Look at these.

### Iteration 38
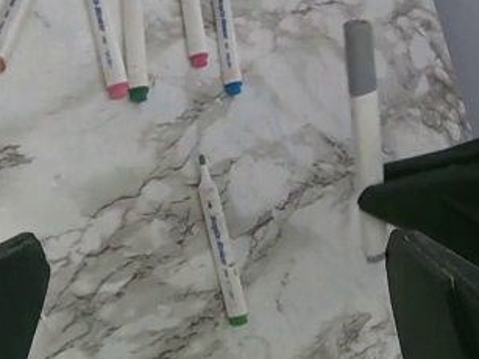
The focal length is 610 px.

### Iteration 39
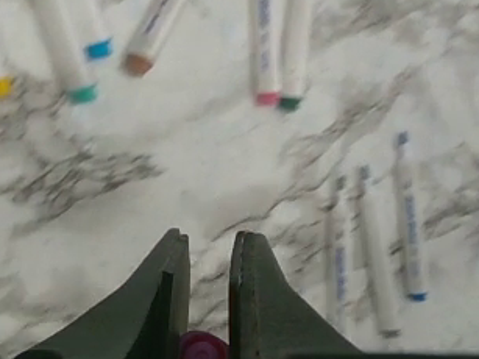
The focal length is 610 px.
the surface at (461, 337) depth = 0.447 m
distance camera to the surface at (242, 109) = 0.319 m
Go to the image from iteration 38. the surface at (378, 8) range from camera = 0.626 m
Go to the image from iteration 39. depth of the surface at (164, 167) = 0.294 m
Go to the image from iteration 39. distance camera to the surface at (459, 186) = 0.436 m
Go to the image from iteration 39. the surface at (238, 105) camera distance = 0.317 m
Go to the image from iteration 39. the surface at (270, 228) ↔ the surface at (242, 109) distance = 0.067 m
